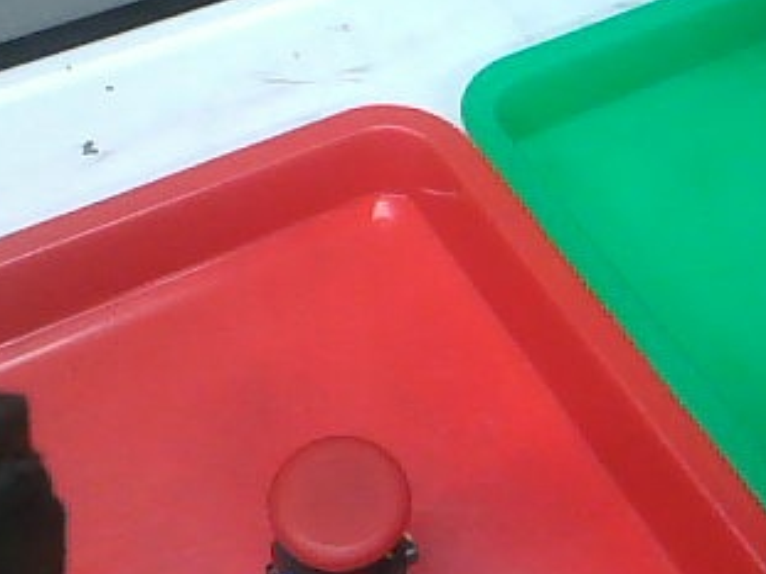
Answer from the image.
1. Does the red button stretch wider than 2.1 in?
no
